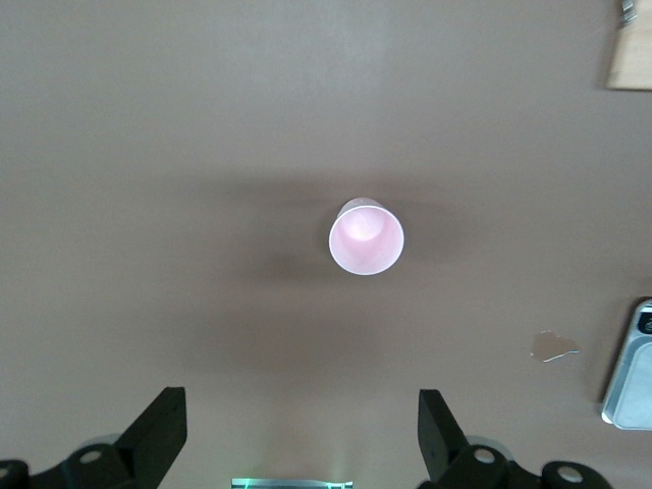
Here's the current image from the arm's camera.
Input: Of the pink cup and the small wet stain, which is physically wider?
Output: The pink cup.
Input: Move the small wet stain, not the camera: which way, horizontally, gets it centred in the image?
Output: Left.
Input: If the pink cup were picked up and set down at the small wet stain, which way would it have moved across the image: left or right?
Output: Right.
